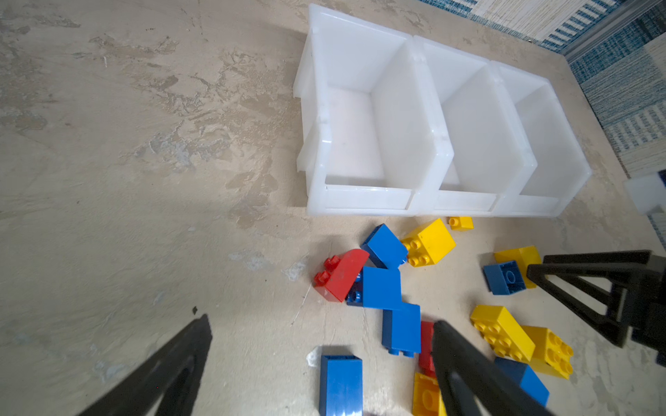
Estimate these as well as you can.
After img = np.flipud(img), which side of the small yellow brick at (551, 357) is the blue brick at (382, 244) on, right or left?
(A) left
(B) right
A
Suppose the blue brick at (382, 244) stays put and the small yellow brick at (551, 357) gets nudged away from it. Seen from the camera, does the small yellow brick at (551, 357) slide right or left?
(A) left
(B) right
B
